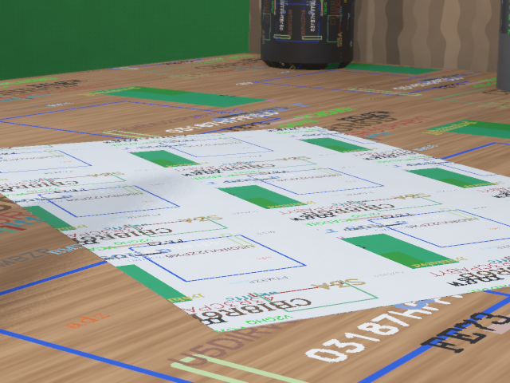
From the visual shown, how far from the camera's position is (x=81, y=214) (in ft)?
1.44

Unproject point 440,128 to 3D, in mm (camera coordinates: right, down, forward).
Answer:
(103, -35, 659)

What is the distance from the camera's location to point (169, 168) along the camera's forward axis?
0.53 meters

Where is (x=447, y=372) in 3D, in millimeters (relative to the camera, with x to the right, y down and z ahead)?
(46, 43, 282)

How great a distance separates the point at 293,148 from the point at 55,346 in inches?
12.09

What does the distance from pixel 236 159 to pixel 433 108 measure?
0.23m

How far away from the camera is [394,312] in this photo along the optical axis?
1.075 feet

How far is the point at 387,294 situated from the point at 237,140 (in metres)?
0.28

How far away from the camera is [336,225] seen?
428 mm

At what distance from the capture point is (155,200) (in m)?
0.47

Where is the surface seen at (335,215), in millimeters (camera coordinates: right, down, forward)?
(30, 9, 443)

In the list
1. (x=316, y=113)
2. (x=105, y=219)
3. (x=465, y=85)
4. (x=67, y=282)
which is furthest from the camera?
(x=465, y=85)

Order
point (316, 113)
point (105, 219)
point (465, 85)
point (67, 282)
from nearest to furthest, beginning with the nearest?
point (67, 282) → point (105, 219) → point (316, 113) → point (465, 85)

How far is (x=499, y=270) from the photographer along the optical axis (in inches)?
14.57

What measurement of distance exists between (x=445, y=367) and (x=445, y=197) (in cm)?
19.9

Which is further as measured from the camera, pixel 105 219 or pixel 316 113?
pixel 316 113

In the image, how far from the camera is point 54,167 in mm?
531

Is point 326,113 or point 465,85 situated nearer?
point 326,113

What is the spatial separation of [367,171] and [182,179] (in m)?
0.09

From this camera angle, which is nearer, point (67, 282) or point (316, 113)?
point (67, 282)

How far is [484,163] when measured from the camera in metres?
0.56

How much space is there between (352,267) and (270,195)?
0.365 feet

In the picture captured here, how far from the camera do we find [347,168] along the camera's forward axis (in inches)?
21.12
